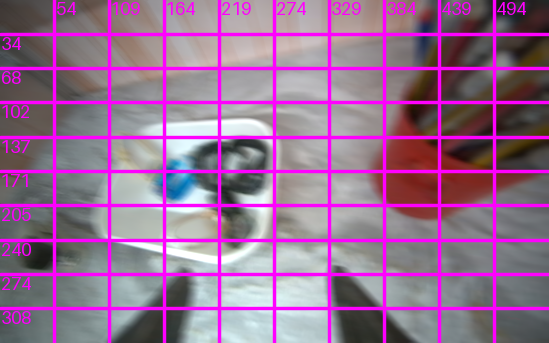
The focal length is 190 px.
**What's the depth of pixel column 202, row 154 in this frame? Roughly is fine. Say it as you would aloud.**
Twenty-eight centimetres

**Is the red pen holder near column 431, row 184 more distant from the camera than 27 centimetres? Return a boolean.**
False

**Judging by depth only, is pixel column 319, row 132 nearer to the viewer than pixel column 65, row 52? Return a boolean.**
True

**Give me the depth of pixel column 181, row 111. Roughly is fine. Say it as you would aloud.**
Forty-two centimetres

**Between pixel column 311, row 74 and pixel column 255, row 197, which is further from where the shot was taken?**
Pixel column 311, row 74

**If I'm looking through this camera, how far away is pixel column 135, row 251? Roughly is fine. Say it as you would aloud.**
Thirty centimetres

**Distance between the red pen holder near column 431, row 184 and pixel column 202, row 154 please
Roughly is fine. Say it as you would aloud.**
Twenty-six centimetres

